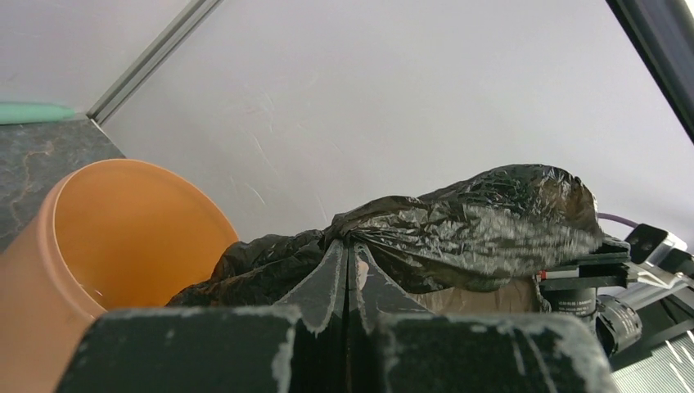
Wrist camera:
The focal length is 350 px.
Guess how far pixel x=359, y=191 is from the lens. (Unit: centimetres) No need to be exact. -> 77 cm or so.
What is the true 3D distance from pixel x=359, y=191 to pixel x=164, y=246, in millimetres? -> Around 401 mm.
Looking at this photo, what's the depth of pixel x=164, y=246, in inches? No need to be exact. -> That's 20 in.
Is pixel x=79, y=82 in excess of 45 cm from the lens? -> yep
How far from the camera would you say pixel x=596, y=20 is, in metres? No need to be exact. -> About 0.63 m from the camera.
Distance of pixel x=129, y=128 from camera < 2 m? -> yep
